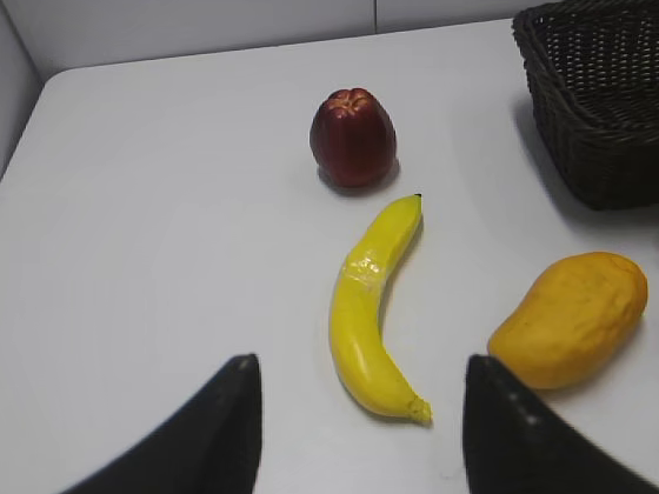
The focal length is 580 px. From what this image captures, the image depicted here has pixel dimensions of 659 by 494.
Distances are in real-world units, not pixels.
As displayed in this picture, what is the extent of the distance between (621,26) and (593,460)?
537mm

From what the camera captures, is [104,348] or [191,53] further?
[191,53]

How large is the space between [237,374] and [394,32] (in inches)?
25.46

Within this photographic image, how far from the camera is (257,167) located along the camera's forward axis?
1.769 ft

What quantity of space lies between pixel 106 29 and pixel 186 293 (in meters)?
0.37

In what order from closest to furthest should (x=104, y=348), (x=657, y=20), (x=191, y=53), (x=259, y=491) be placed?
(x=259, y=491)
(x=104, y=348)
(x=657, y=20)
(x=191, y=53)

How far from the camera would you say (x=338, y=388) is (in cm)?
37.7

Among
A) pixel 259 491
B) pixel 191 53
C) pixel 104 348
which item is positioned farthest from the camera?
pixel 191 53

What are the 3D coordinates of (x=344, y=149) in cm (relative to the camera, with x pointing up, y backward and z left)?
(7.9, -46.7, -1.2)

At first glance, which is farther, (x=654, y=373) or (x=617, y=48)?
(x=617, y=48)

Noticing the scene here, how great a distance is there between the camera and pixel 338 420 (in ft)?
1.19

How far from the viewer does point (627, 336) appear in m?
0.36

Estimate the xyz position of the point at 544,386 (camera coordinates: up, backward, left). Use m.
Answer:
(-0.083, -0.344, -0.128)

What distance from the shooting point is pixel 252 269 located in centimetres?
45.6

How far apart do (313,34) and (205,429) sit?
0.65m

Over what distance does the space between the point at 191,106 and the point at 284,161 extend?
5.72 inches

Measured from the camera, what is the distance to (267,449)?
355mm

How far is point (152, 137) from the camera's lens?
58.6 cm

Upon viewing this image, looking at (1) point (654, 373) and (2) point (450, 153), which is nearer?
(1) point (654, 373)

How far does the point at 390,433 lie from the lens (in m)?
0.35

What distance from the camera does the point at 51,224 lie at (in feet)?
1.69

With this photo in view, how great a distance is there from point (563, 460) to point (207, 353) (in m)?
0.35

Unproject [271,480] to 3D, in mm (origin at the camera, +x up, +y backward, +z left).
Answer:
(-136, -342, 34)
